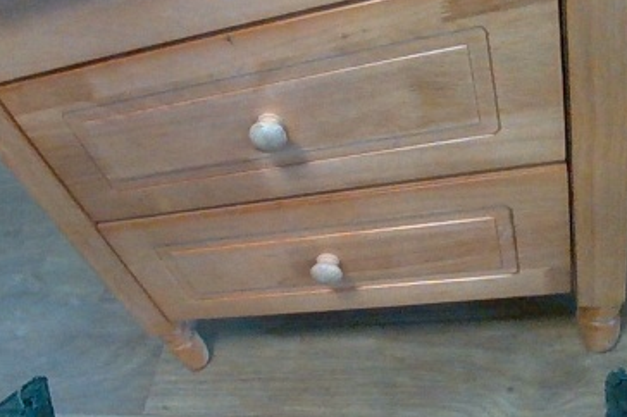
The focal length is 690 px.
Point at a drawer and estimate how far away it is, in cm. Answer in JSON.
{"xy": [478, 236], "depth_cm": 51.0}
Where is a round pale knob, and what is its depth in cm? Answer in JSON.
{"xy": [267, 133], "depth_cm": 44.8}
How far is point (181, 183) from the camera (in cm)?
51.2
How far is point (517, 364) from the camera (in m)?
0.68
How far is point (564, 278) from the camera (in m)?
0.54
